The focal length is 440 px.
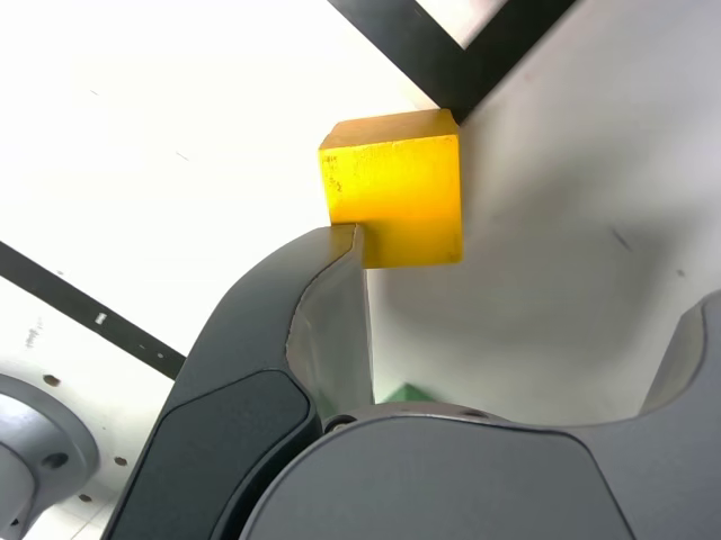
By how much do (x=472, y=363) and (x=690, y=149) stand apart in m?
0.117

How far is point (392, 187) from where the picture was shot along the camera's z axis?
0.123 metres

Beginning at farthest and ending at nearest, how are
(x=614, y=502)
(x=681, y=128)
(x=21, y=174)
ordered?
(x=21, y=174), (x=681, y=128), (x=614, y=502)

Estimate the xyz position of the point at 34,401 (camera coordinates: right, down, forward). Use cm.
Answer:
(-17.9, 7.3, 24.2)

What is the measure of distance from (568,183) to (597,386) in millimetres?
102

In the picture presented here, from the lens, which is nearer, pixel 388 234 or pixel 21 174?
pixel 388 234

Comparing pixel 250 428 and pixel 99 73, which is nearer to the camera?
pixel 250 428

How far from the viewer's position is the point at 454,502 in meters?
0.051

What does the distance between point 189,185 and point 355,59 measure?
0.264 feet

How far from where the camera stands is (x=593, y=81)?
140 millimetres

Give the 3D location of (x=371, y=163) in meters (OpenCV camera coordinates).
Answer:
(0.004, -0.029, 0.121)

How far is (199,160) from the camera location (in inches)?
6.62

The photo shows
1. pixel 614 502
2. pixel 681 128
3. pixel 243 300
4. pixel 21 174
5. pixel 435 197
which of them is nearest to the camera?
pixel 614 502

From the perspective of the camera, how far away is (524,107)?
14.6 centimetres

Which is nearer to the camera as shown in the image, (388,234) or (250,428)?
(250,428)

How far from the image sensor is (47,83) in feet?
0.525

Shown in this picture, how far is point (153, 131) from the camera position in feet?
0.540

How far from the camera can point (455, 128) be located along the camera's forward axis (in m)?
0.121

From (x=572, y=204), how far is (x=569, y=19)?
61mm

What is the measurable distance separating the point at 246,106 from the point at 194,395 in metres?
0.115

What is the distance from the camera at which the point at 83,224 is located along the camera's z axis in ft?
0.619

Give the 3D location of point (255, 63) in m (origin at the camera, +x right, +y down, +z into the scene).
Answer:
(-0.035, -0.071, 0.149)

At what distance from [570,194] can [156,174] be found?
15.8cm
